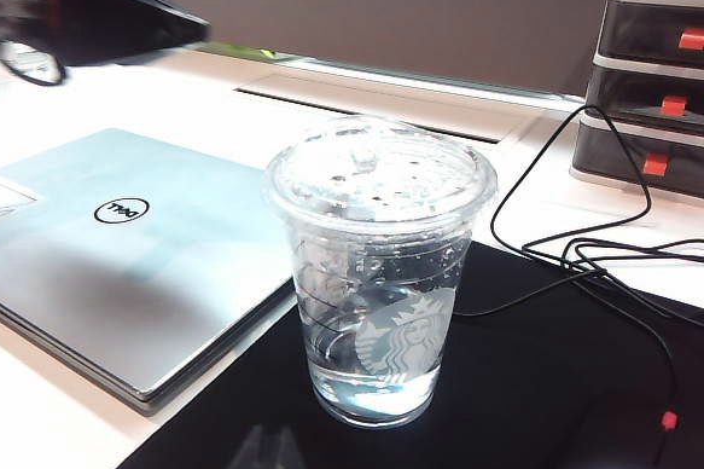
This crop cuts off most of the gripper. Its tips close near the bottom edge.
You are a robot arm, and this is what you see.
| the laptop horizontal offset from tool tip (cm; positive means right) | -12.7 |
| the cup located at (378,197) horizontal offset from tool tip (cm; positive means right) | 2.7 |
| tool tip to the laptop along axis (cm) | 24.6 |
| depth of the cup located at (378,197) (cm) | 20.7 |
